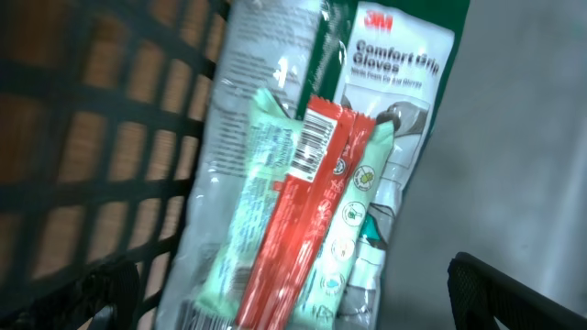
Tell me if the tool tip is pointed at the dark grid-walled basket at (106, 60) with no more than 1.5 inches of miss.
No.
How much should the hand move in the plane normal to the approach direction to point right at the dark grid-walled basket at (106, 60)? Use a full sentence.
It's 2.7 inches to the left and 2.3 inches up in the gripper's frame.
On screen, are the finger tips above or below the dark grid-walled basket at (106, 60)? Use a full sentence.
In the image, the finger tips are below the dark grid-walled basket at (106, 60).
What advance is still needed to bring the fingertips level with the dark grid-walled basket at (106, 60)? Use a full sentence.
Moving straight along its axis, the tool tip reaches the level of the dark grid-walled basket at (106, 60) after 1.8 inches.
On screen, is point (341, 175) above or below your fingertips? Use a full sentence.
In the image, point (341, 175) is above the fingertips.
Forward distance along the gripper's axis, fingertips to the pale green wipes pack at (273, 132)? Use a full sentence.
The fingertips would come level with the pale green wipes pack at (273, 132) after a forward move of 2.9 inches.
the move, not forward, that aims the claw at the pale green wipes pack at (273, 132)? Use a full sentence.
In the plane normal to the approach direction, the tool must move to align with the pale green wipes pack at (273, 132) by 0.4 inches to the left and 0.8 inches up.
